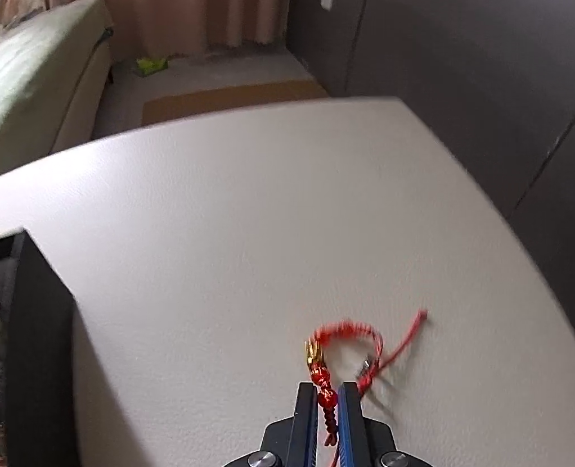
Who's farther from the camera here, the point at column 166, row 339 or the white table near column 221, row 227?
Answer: The white table near column 221, row 227.
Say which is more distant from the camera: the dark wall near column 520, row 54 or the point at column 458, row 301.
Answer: The dark wall near column 520, row 54.
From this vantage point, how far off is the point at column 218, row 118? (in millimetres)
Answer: 268 millimetres.
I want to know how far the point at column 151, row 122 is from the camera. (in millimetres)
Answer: 1073 millimetres.
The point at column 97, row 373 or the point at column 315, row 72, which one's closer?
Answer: The point at column 97, row 373.
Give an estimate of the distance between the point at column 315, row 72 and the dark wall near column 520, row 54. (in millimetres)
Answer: 954 millimetres.
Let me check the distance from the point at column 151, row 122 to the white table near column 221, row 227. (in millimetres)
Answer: 1050 millimetres.
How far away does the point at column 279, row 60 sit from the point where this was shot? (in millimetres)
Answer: 1436 millimetres.
